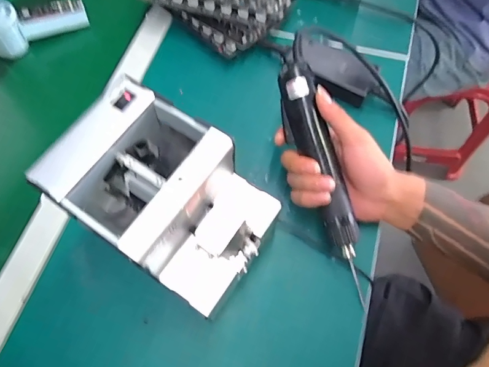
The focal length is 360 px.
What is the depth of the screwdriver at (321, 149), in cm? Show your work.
Edge pixels: (287, 59), (363, 308)
Real size parallel to the image plane ≈ 27.0 cm
Apparent size = √((363 - 287)² + (308 - 59)²) = 260 px
Distance = focal length × real size / apparent size = 360 × 27.0 / 260 = 37.4 cm
